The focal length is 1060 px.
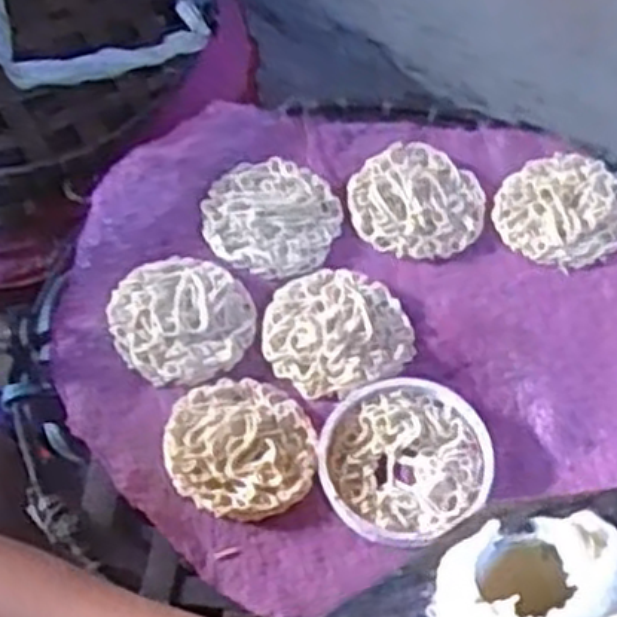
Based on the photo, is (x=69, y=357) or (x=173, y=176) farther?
(x=173, y=176)

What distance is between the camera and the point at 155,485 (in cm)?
52.2

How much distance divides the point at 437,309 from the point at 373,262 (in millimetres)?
48

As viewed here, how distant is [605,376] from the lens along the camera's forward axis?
0.556 meters

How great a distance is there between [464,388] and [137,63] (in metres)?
0.404

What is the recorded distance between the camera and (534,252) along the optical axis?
1.998 feet

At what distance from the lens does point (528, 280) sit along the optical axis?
0.602 m

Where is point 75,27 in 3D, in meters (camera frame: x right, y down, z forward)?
(-0.179, -0.214, 0.857)

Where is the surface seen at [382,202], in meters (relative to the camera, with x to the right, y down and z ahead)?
(0.043, -0.060, 0.619)

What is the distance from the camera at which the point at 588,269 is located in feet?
1.979

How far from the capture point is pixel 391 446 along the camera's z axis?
0.532 metres

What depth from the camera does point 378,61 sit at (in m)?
0.936

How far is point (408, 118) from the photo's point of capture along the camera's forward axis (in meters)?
0.661

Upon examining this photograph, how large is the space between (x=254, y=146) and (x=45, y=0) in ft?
1.043

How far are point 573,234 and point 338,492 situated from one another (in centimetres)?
20.9

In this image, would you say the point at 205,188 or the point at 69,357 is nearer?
the point at 69,357

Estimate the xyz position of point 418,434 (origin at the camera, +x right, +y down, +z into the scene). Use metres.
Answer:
(0.056, 0.065, 0.534)

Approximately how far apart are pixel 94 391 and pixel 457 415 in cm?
18.8

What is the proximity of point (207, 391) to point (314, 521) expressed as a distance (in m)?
0.089

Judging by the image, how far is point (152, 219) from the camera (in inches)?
24.34
